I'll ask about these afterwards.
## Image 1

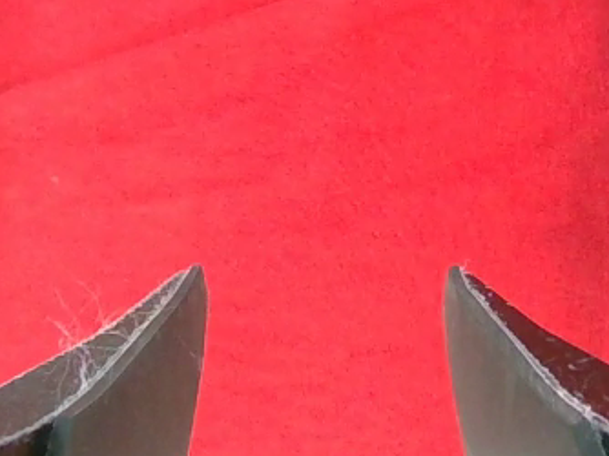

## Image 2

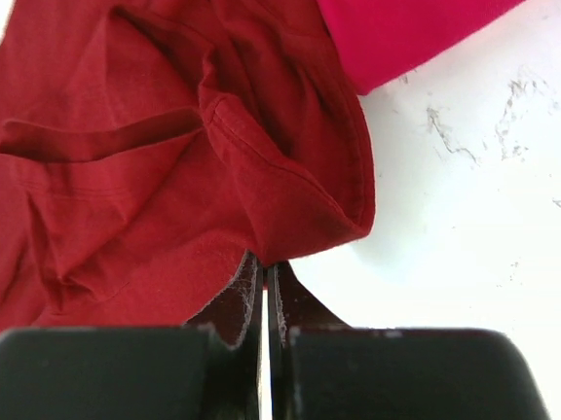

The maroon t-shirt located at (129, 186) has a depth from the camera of 211 mm.
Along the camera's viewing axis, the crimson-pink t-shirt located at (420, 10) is 138 mm out.
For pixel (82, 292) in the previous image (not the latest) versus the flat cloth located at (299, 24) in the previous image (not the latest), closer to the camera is the flat cloth located at (299, 24) in the previous image (not the latest).
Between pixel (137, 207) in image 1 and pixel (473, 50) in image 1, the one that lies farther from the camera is pixel (137, 207) in image 1.
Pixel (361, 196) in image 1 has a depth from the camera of 274 mm.
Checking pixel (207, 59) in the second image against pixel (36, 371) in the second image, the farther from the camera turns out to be pixel (207, 59) in the second image.
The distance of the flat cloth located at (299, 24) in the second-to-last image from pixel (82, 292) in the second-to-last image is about 164 mm.
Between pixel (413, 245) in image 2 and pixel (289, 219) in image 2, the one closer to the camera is pixel (289, 219) in image 2.
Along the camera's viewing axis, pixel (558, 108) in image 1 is 242 mm out.
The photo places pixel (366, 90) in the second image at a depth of 163 mm.
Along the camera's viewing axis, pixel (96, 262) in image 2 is 246 mm out.
